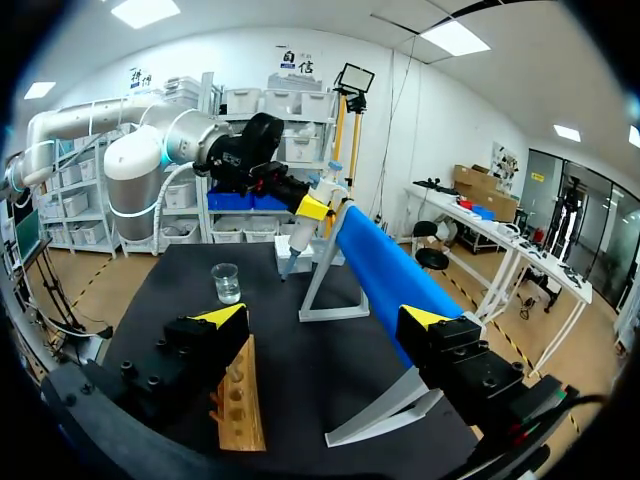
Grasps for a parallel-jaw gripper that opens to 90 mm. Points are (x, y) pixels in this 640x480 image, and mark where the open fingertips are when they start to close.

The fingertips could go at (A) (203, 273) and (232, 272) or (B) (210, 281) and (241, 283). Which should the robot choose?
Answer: B

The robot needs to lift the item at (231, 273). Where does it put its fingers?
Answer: [[209, 283], [243, 277]]

